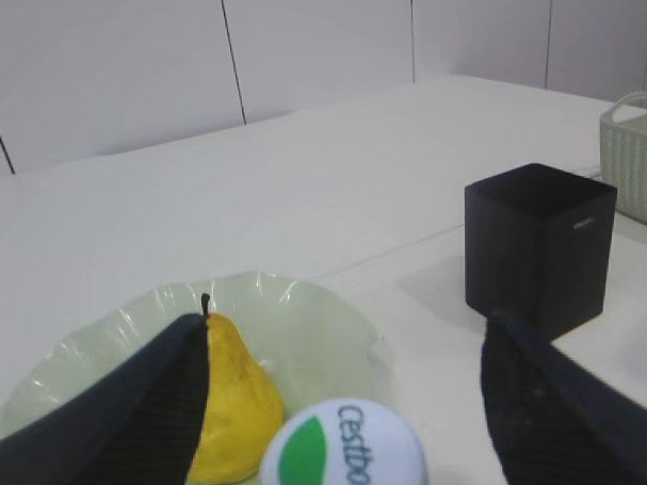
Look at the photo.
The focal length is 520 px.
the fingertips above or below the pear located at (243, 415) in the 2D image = Above
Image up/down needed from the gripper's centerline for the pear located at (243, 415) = Down
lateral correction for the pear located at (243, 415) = Left: 2 inches
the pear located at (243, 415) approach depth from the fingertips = 5 inches
